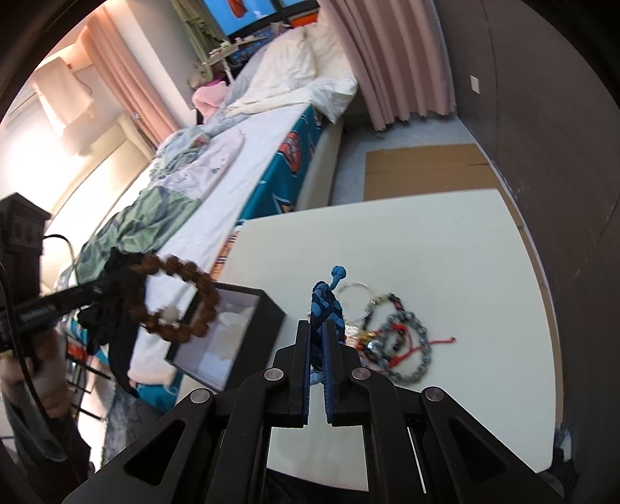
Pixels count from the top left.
| farthest of the surface at (412, 204) and the surface at (211, 209) | the surface at (211, 209) |
| true distance the surface at (211, 209) to the surface at (193, 402) | 53.6 centimeters |
| the surface at (479, 159) depth estimate | 92.8 centimeters |
| the surface at (507, 308)–the surface at (412, 204) distance | 19.4 centimeters |
| camera-nearest of the surface at (507, 308) and the surface at (193, 402) | the surface at (193, 402) |
| closer to camera (the surface at (400, 373) vs the surface at (446, 446)) | the surface at (446, 446) |
| straight-line distance the surface at (479, 159) to the surface at (400, 373) | 125.4 centimeters |
